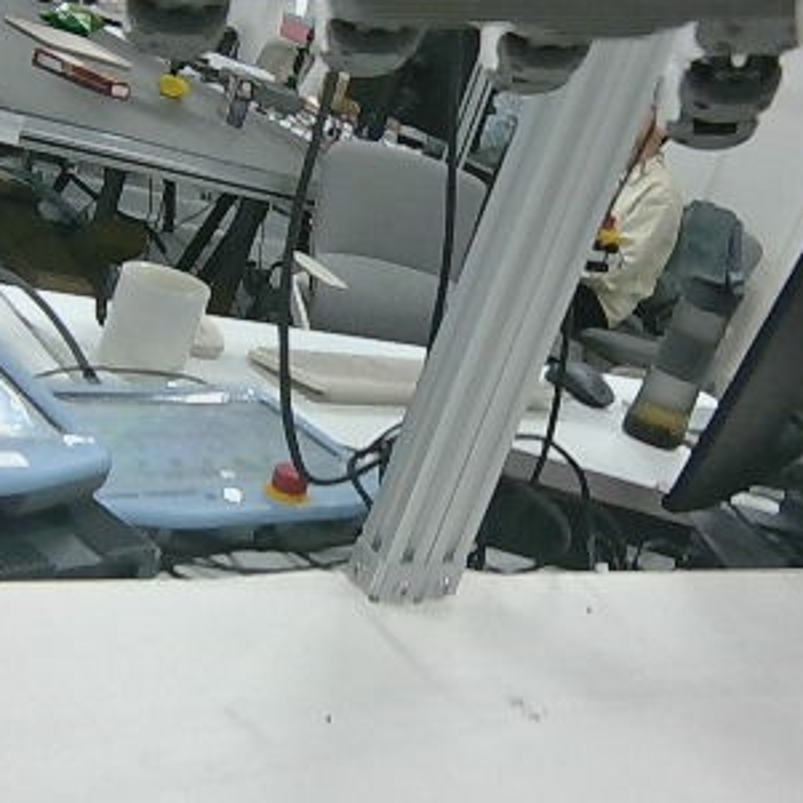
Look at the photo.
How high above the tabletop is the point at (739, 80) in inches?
12.9 inches
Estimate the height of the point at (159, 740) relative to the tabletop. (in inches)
0.0 inches
